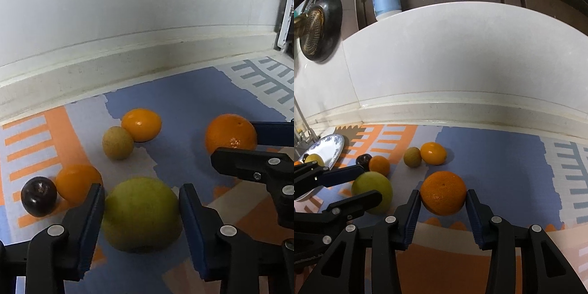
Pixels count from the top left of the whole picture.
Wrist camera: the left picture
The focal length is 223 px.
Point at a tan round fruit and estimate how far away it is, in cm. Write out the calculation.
Pixel: (118, 142)
Endpoints: (117, 126), (117, 160)
Apparent size = 160 - 126 = 34 px
Physical size ≈ 2.9 cm
Depth = focal length × physical size / apparent size = 223 × 2.9 / 34 = 19.0 cm
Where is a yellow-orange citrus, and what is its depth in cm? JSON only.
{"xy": [141, 124], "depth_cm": 20.0}
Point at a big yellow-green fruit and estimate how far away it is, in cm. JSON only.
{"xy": [141, 215], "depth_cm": 10.6}
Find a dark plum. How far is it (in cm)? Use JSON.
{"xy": [38, 197], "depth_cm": 14.0}
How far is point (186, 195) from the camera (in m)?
0.111
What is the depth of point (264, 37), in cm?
42.6
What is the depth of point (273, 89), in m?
0.305
